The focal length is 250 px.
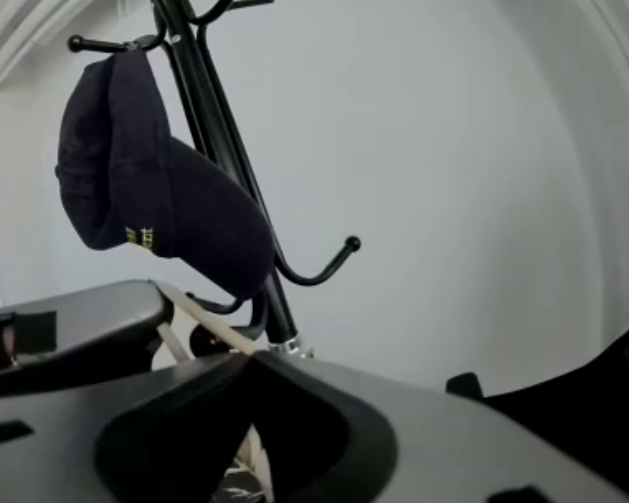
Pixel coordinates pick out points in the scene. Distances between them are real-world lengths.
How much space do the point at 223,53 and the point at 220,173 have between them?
918 mm

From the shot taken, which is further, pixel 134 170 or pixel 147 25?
pixel 147 25

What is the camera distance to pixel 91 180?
145mm

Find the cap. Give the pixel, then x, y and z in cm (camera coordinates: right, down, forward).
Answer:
(152, 190), at (-10.9, -4.1, 14.3)

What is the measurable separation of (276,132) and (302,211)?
0.930 ft

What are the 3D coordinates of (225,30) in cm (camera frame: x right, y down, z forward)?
(-29.4, -85.4, 70.3)

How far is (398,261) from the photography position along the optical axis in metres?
0.839

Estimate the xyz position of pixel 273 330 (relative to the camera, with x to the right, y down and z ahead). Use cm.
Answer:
(-3.8, 7.8, 23.9)

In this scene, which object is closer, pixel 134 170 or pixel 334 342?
pixel 134 170

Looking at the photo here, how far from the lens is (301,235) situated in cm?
82.0

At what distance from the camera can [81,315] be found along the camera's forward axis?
78mm

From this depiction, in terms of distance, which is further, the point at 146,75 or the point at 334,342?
the point at 334,342

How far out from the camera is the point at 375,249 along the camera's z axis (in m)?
0.834

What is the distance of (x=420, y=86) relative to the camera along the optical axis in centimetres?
76.4

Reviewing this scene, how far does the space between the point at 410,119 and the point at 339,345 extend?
2.626ft

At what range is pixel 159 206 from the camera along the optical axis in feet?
0.485

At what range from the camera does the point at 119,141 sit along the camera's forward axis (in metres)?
0.130

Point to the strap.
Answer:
(202, 317)

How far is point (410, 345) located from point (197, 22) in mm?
1014
